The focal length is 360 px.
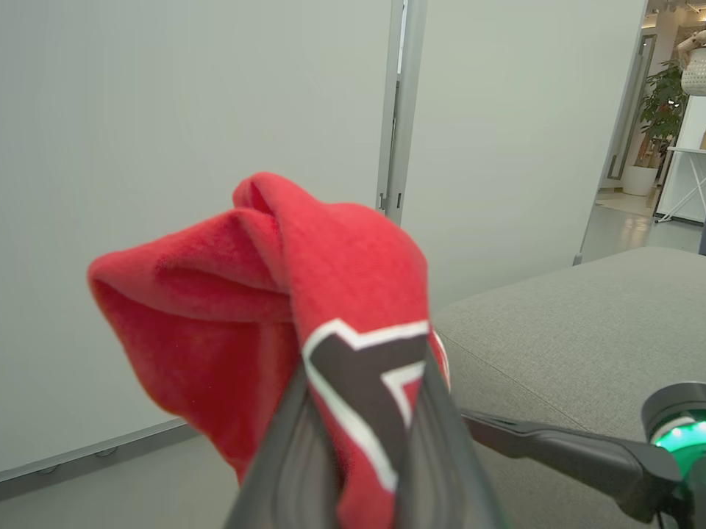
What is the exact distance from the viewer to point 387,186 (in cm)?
78.5

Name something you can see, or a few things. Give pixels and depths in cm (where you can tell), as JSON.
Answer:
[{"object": "cloth", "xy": [297, 293]}, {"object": "seat", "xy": [619, 322], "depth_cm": 56.7}]

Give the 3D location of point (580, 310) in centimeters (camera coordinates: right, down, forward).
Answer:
(38.7, 7.8, 60.4)

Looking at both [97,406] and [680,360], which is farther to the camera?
[97,406]

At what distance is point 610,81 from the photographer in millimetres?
1100

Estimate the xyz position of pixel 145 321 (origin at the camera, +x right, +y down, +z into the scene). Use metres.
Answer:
(-0.056, 0.015, 0.097)

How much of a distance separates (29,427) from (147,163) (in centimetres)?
45.6

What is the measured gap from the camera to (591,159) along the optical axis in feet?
3.921

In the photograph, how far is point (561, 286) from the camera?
27.76 inches

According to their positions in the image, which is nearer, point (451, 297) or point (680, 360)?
point (680, 360)

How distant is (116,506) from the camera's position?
1.947 feet

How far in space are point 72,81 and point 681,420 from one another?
0.649 meters

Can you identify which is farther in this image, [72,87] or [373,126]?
[373,126]

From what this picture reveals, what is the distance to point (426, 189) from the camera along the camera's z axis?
0.840 metres

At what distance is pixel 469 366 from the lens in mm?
526

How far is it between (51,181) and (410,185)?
0.638m

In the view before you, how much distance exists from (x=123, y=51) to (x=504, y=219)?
3.143ft

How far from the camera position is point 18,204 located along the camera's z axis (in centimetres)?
45.4
